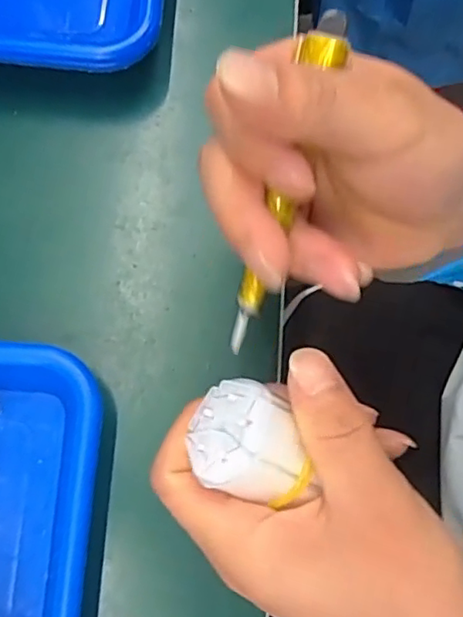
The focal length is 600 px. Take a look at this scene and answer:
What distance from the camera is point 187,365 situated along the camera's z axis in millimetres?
302

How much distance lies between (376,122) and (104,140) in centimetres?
18.2

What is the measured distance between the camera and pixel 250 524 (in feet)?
0.679

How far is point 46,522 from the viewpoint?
11.01 inches

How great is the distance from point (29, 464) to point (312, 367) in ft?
0.508

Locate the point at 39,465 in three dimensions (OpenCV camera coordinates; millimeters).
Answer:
(-92, 74, 286)

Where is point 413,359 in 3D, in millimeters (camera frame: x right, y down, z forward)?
(123, 34, 408)

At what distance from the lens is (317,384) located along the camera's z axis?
0.685 feet

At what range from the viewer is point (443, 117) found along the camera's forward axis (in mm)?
201

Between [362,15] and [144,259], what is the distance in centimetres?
53.0

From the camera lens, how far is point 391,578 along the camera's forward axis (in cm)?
19.5

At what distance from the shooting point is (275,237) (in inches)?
7.48

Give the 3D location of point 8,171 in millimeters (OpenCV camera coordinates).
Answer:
(-120, -74, 317)

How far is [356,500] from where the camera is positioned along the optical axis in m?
0.200

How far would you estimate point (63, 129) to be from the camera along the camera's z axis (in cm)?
32.4
